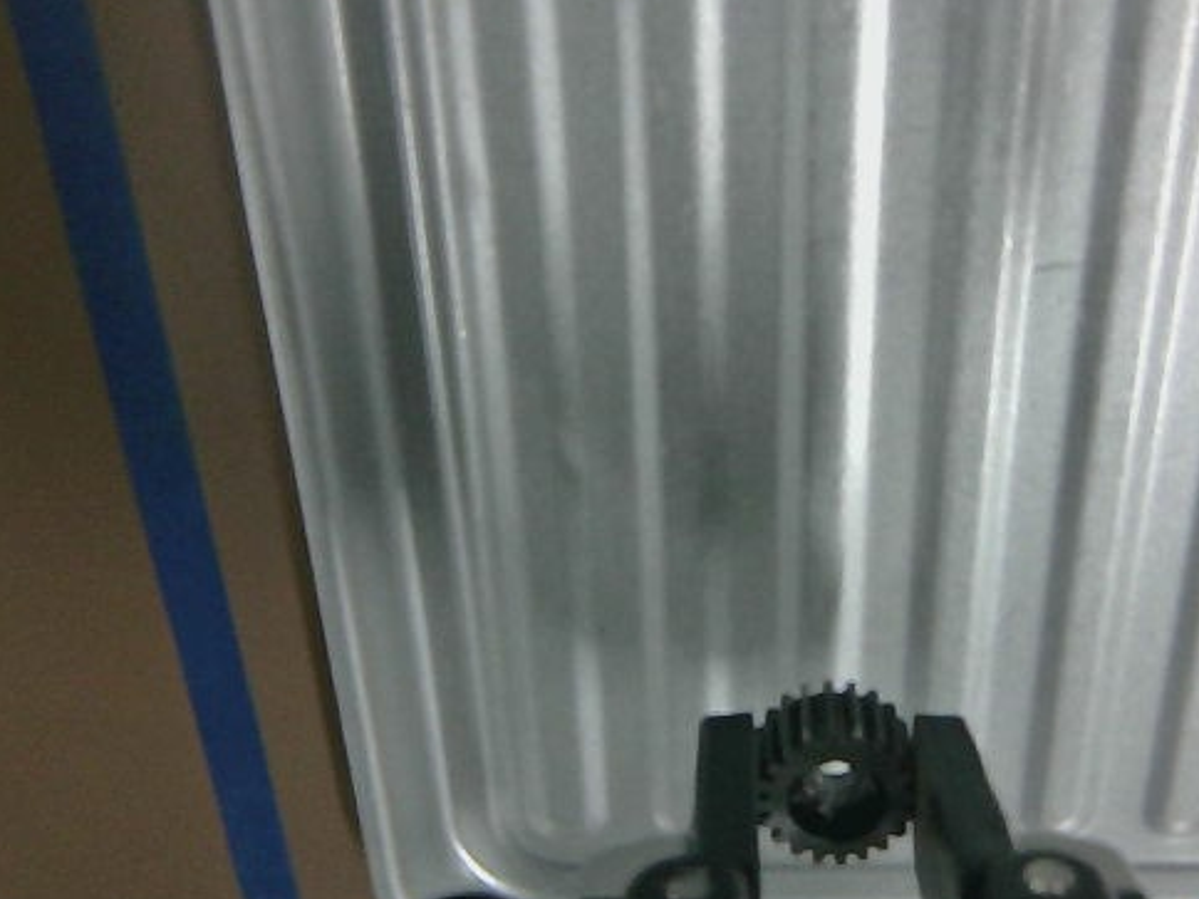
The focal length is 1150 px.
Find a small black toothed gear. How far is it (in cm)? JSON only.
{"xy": [833, 746], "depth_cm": 15.2}
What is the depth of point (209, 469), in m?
0.164
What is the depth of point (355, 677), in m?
0.177
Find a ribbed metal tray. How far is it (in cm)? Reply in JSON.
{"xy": [922, 243], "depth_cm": 15.0}
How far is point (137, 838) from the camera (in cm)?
19.3
